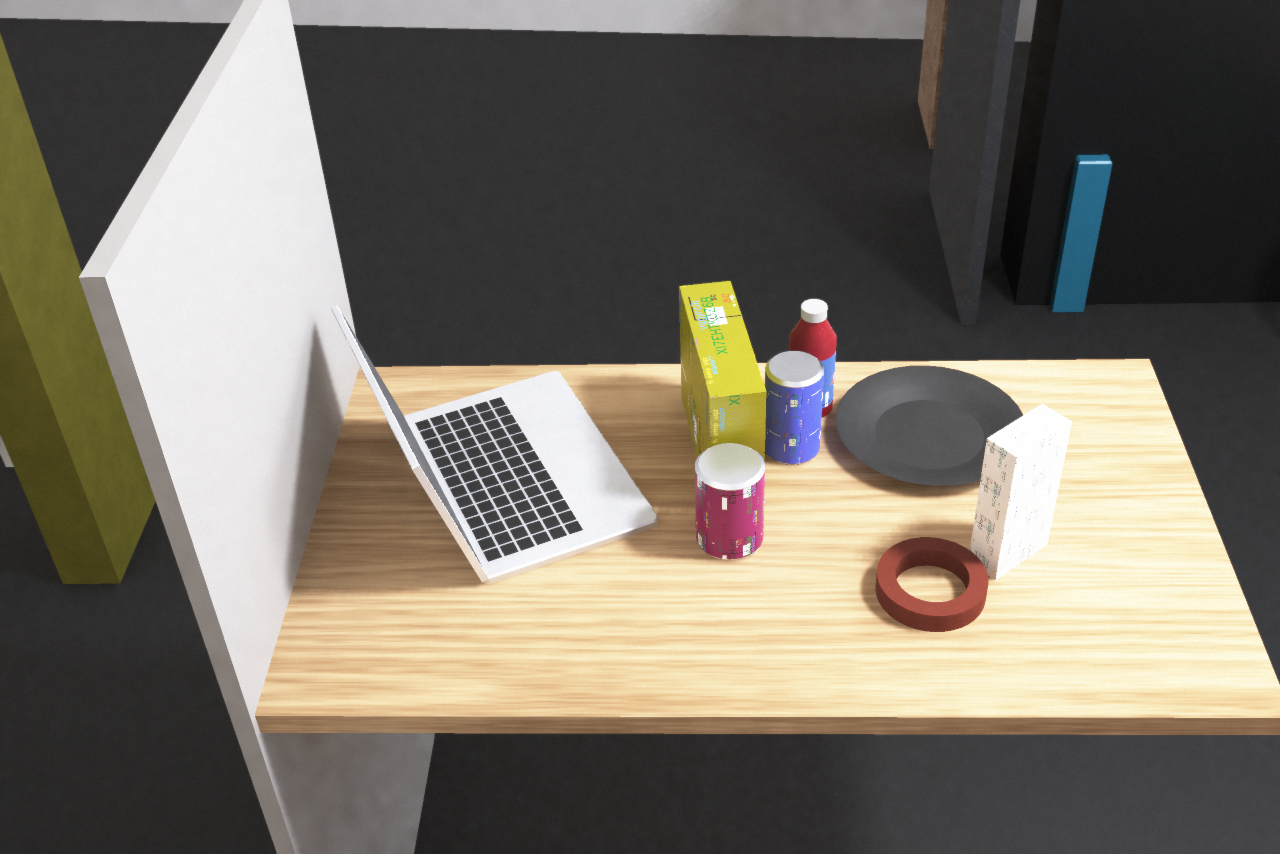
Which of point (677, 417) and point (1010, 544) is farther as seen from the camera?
point (677, 417)

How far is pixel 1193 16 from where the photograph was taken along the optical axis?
2743mm

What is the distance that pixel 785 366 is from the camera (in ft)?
5.29

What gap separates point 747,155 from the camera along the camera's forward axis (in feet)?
12.30

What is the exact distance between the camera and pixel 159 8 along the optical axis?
4.52 meters

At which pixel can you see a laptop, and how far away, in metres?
(515, 471), 1.656 metres

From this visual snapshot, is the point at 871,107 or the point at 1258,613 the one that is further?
the point at 871,107

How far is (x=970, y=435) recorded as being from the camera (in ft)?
5.54

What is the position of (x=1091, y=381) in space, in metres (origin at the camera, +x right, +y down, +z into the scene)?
(0.556, -0.056, 1.765)

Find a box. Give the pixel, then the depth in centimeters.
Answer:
(719, 370), 153.7 centimeters

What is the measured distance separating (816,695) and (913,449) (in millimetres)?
388

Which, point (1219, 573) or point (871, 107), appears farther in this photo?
point (871, 107)

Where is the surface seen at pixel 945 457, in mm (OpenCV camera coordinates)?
(354, 35, 1660)

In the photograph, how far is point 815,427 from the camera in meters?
1.64

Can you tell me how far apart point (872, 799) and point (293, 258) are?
1.23 meters

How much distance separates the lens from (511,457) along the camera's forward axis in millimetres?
1677

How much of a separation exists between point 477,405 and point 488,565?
10.92 inches

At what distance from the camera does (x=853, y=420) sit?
5.585ft

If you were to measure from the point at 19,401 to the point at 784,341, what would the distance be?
5.065 feet
